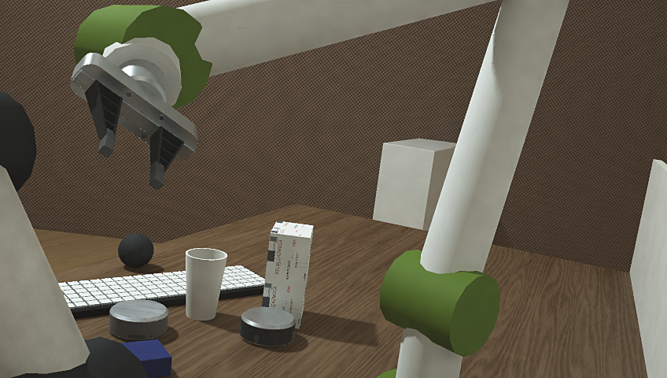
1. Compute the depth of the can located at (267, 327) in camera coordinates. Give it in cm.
96.7
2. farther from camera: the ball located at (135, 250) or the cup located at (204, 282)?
ball
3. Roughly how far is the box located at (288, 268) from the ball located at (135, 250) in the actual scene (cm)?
35.4
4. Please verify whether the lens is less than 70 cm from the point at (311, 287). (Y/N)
N
